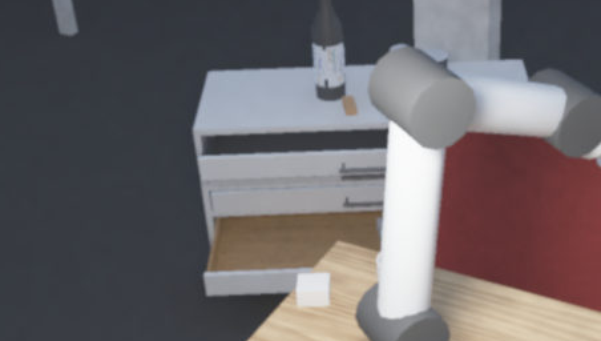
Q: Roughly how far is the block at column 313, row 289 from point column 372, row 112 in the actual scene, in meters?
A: 1.03 m
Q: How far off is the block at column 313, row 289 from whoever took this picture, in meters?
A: 1.64 m
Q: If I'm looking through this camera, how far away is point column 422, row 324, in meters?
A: 1.34 m
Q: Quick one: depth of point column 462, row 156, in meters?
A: 1.98 m
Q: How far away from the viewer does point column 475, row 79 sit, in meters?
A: 1.27 m
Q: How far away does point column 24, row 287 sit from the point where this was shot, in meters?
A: 2.79 m
